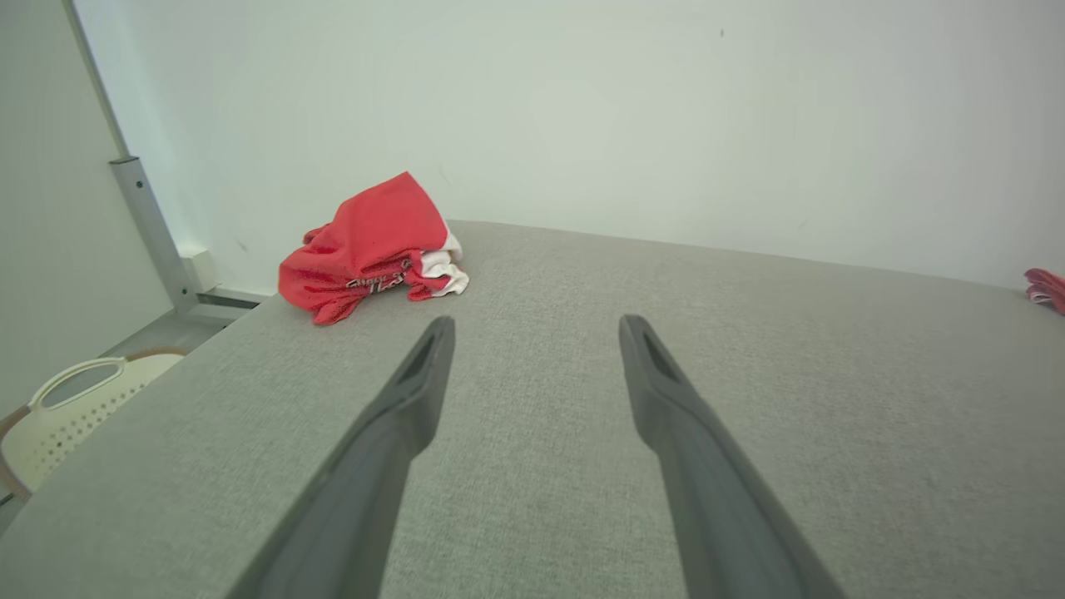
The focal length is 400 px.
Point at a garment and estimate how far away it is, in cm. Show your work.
Position in the image: (386, 244)
Edges: (286, 299), (446, 226)
Apparent span = sqrt((446 - 286)**2 + (299 - 226)**2) = 176 px
Actual span ~ 14.8 cm
Distance = focal length * actual span / apparent span = 400 * 14.8 / 176 = 33.6 cm
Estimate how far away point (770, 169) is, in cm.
58.7
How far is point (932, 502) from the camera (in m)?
0.202
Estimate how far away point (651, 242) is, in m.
0.484
